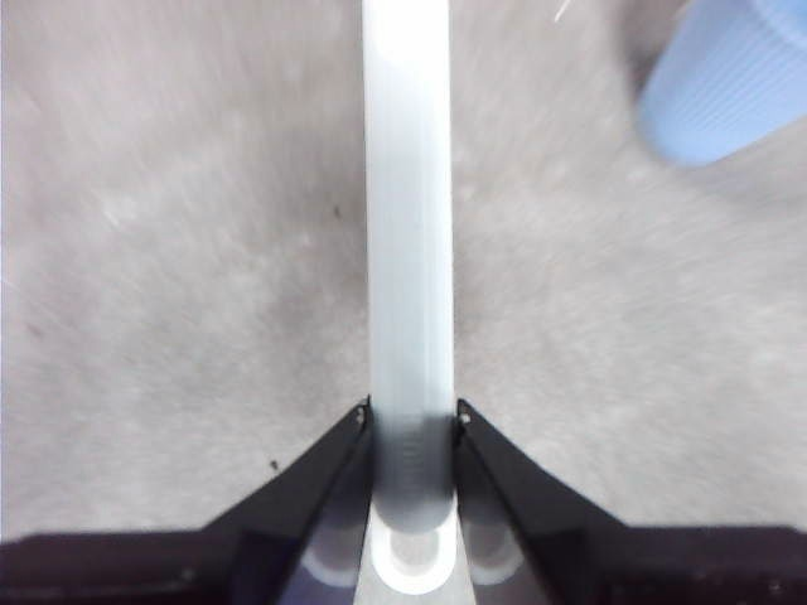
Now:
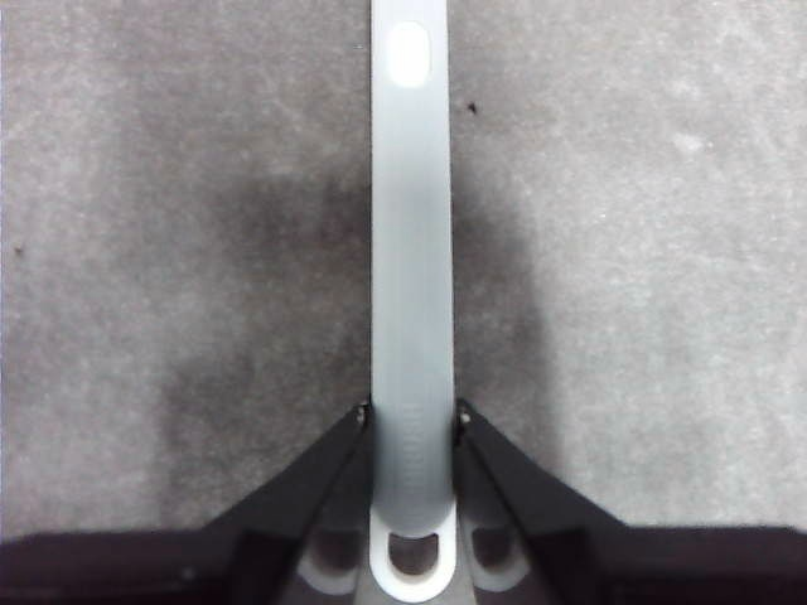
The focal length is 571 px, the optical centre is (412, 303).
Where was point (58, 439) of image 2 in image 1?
[176, 442]
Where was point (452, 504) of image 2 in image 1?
moved
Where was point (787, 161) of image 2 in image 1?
[533, 184]
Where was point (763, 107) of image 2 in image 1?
[513, 155]
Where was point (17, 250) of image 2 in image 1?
[130, 359]
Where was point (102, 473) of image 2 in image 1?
[201, 452]
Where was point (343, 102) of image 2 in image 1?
[268, 233]
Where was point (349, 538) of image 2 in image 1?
on the gripper
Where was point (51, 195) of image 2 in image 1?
[137, 328]
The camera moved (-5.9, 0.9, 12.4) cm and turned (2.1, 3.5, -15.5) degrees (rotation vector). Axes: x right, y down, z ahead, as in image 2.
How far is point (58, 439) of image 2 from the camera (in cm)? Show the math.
Match in image 1: (176, 442)
Lens distortion: small
With the camera's turn undone = (176, 442) rotated by (-2.1, -3.5, 15.5) degrees = (100, 393)
Disparity in y = 393 - 439 = -46 px
Pixels from centre = 393 - 303 = 90 px
Depth = (focal length * move down - pixels from centre * move ahead) / disparity = (571 * 0.9 - 90 * 12.4) / (-46) = (513.9 - 1116) / (-46) = -602.1 / (-46) = 13.1 cm
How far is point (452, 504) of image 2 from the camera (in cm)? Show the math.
Match in image 1: it moved, so can't triangulate
Estimated depth ≈ 12.1 cm
